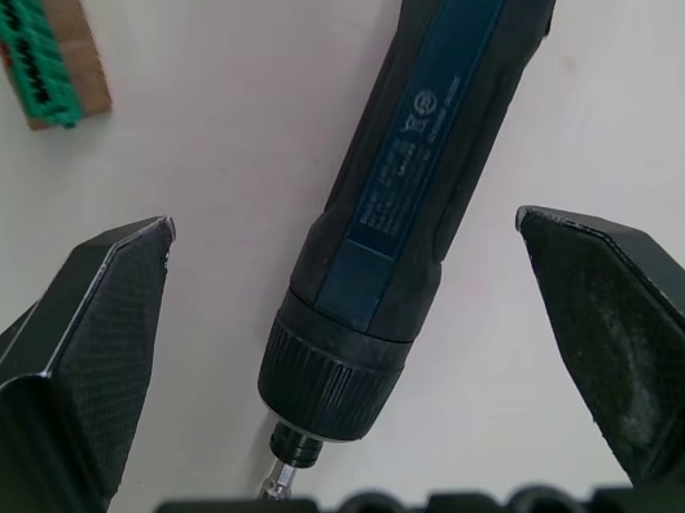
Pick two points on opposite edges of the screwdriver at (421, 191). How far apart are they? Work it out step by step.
True size ~ 3.2 cm
Edge pixels: (345, 159), (464, 210)
Size in the image = sqrt((464 - 345)**2 + (210 - 159)**2) = 129 px
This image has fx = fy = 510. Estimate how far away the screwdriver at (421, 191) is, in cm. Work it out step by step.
Depth = focal length * true size / size in the image = 510 * 3.2 / 129 = 12.7 cm
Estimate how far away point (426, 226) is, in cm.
11.9
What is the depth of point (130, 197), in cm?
15.3
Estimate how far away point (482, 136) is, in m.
0.12
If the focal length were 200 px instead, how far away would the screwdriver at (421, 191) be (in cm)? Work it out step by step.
Depth = focal length * true size / size in the image = 200 * 3.2 / 129 = 5.0 cm
